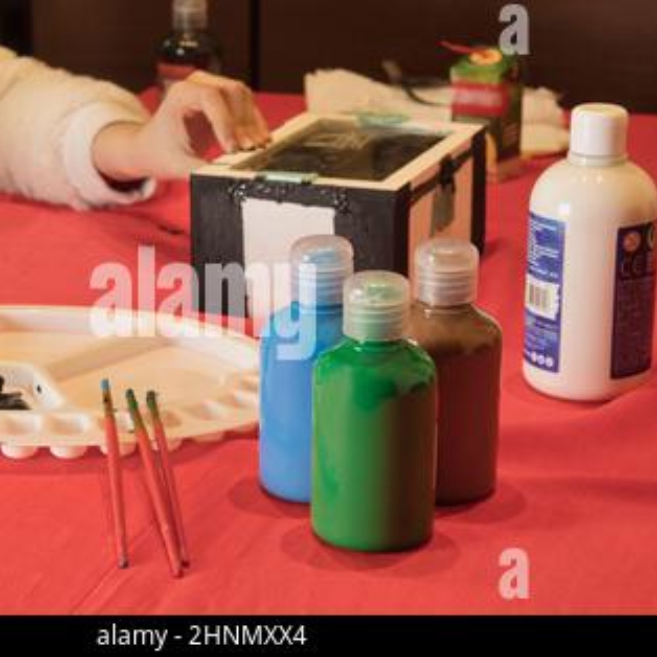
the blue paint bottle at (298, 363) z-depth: 130.1 cm.
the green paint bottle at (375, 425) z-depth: 124.6 cm.
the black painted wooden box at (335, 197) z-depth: 156.5 cm.
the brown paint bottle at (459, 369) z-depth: 130.5 cm.
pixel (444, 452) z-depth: 131.6 cm.
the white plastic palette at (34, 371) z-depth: 148.0 cm.
